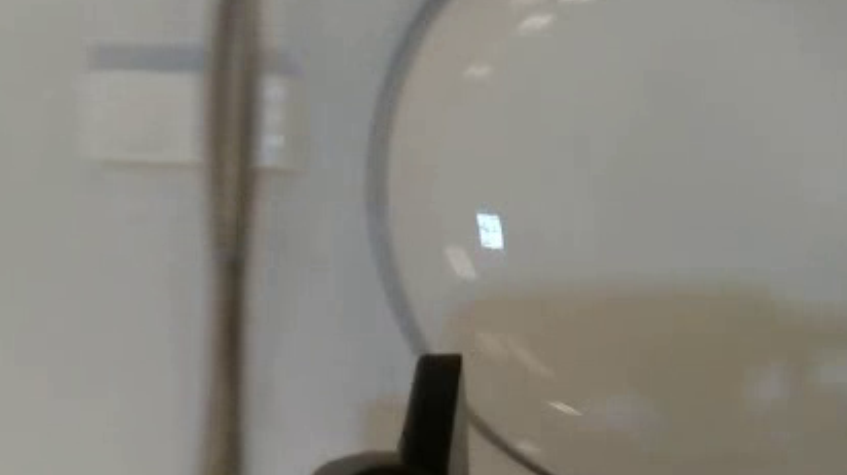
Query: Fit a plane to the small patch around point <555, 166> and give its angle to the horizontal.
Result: 3 degrees
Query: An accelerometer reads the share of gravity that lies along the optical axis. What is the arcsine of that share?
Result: 72 degrees
